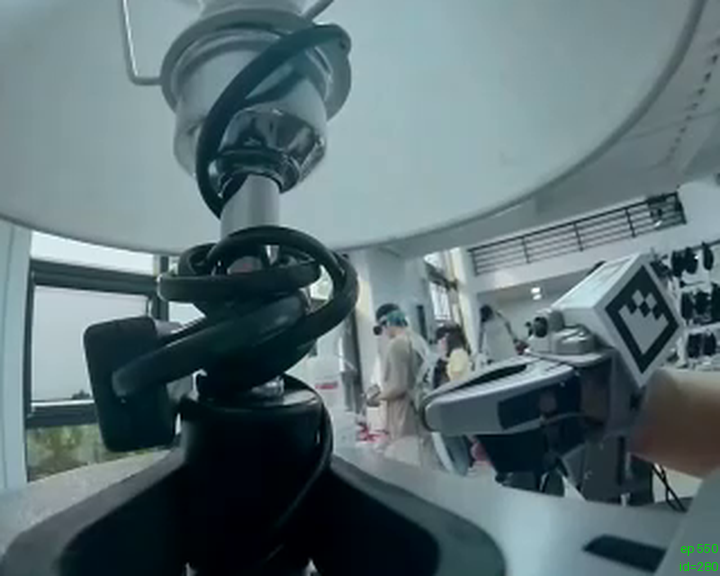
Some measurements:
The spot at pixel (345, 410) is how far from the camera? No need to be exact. From the lens, the spot at pixel (345, 410) is about 3.0 metres away.
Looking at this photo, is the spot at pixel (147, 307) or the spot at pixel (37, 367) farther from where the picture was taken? Seen from the camera, of the spot at pixel (147, 307) and the spot at pixel (37, 367) the further one is the spot at pixel (147, 307).
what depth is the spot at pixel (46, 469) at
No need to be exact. The estimated depth of the spot at pixel (46, 469) from the camera is 1.2 metres.
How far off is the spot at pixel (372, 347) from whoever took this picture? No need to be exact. The spot at pixel (372, 347) is at a depth of 4.3 metres.
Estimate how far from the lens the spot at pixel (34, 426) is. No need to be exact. From where the picture was taken, the spot at pixel (34, 426) is about 1.2 metres away.
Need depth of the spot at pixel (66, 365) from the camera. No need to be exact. Measured from the camera, the spot at pixel (66, 365) is 1.5 metres away.
